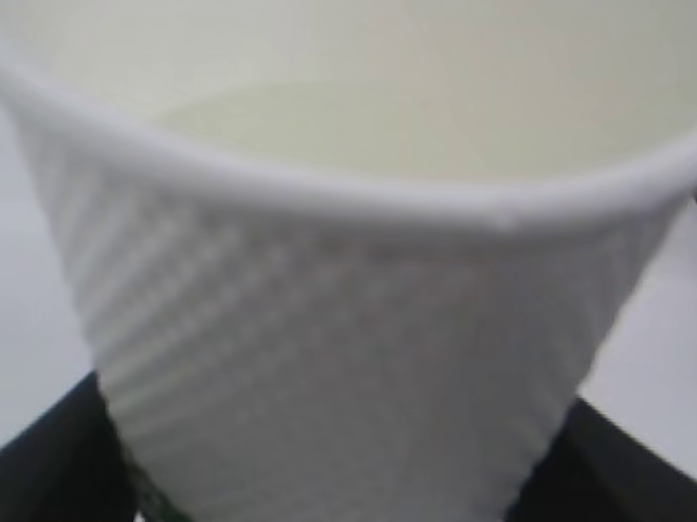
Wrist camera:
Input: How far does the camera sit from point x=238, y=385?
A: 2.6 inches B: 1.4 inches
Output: A
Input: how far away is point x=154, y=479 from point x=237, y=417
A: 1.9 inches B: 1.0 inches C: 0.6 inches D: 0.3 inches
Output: B
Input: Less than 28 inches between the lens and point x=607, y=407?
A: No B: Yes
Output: B
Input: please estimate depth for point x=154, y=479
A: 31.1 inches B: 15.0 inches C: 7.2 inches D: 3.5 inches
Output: D
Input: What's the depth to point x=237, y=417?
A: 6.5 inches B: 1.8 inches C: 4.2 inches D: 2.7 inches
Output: D
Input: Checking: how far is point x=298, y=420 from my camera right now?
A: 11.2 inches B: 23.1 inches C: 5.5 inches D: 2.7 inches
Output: D
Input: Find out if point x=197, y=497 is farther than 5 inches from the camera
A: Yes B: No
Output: B
